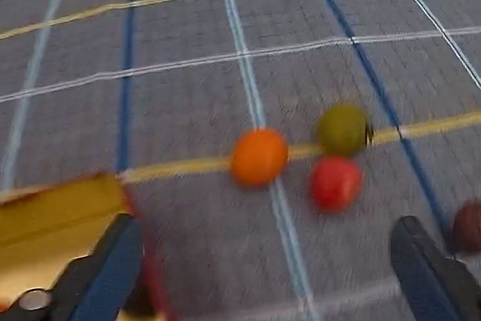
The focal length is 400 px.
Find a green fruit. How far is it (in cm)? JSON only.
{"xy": [344, 129], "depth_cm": 26.4}
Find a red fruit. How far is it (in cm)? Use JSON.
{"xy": [336, 178], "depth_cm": 24.2}
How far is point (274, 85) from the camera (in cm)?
32.8
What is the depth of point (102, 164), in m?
0.278
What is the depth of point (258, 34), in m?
0.371
